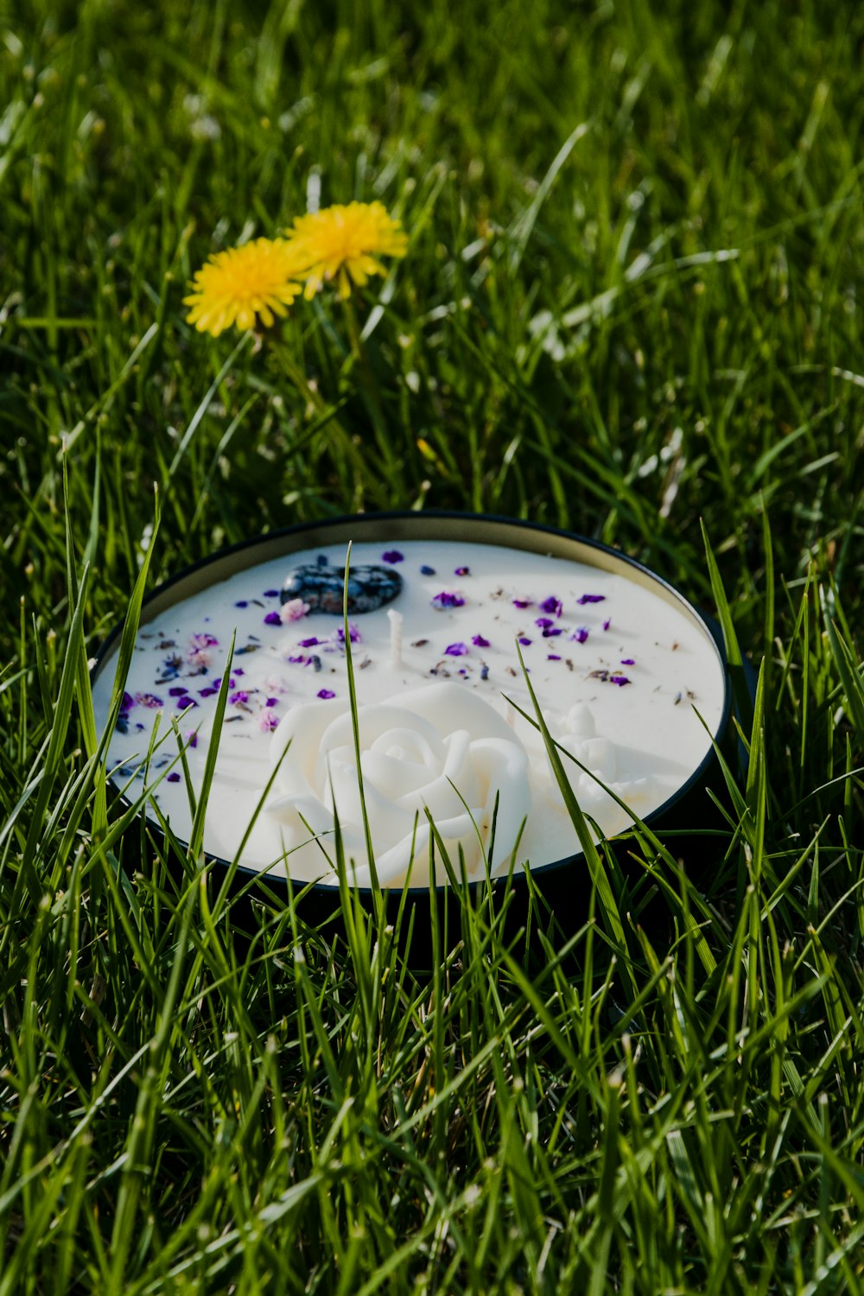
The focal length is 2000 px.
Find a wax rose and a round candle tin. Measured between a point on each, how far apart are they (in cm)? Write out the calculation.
Wax rose: at (402, 779), depth ≈ 49.3 cm
Round candle tin: at (409, 652), depth ≈ 55.3 cm
Offset in the image plane ≈ 3.1 cm
Depth offset = 55.3 - 49.3 = 6.0 cm
Distance = sqrt(offset in the image plane^2 + depth offset^2) = sqrt(3.1^2 + 6.0^2) = 6.8 cm
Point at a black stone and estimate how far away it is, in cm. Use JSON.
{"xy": [333, 587], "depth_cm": 56.8}
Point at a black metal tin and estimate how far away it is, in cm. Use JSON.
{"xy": [505, 533], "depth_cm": 58.3}
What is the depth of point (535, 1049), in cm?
49.4
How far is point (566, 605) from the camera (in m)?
0.56
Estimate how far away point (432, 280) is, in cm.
74.7
